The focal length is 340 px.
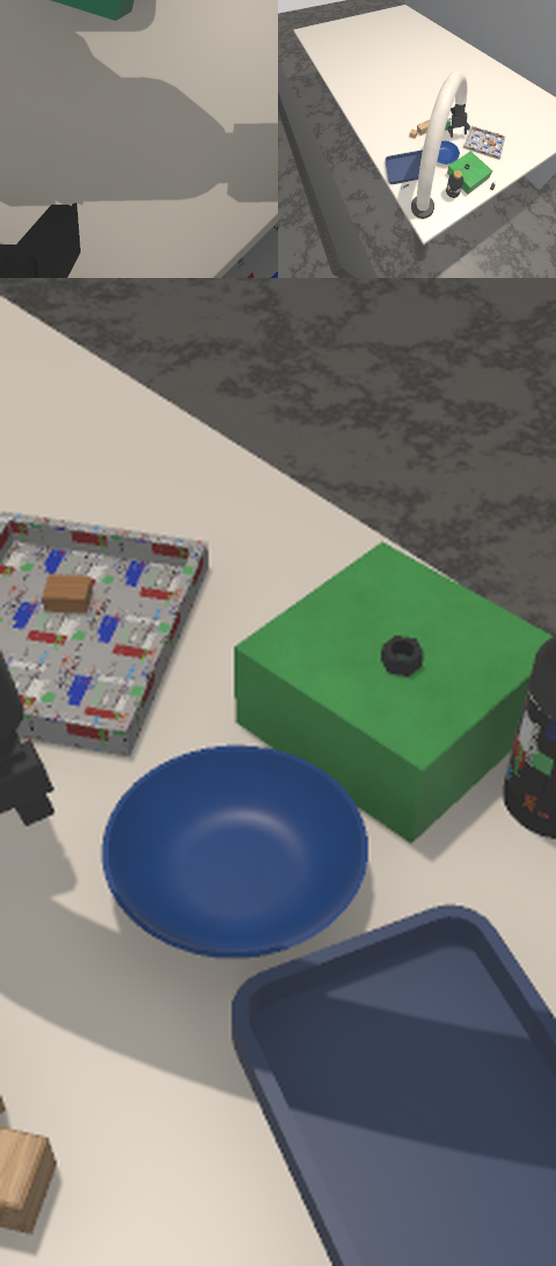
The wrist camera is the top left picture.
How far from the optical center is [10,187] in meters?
0.13

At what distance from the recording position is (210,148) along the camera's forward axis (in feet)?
0.39

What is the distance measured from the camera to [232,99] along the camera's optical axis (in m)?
0.11

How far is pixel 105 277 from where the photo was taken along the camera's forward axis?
5.76 inches

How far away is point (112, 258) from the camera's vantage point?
0.14 metres

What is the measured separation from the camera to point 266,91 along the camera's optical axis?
0.353 ft

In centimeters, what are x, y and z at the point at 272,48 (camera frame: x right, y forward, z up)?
(4.2, 10.2, 2.8)

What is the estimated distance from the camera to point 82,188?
12.9 centimetres

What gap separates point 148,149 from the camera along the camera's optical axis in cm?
12.0

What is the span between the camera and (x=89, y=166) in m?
0.12
